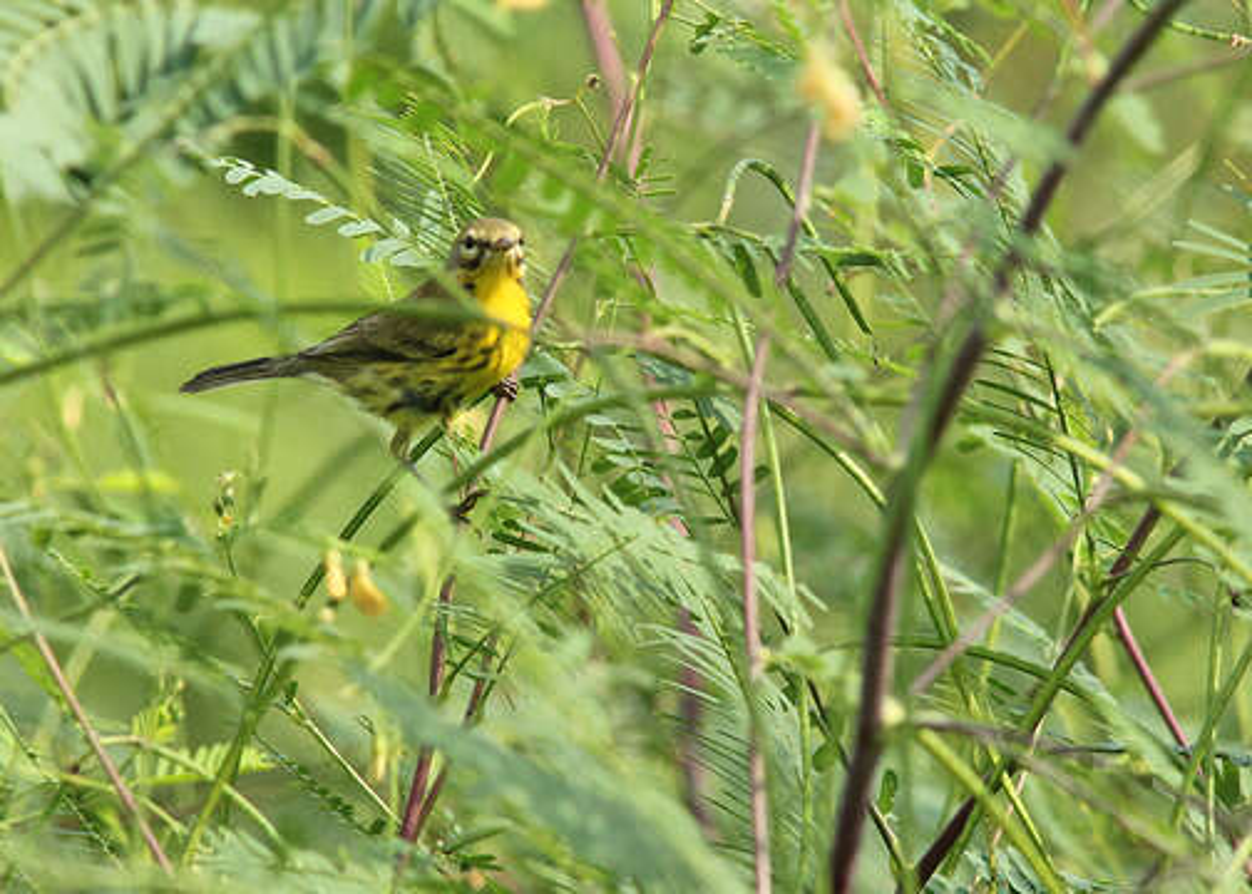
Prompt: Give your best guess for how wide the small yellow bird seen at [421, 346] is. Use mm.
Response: 38 mm

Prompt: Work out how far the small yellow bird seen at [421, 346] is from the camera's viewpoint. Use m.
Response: 0.787 m

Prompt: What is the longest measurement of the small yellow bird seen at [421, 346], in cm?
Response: 11.0 cm

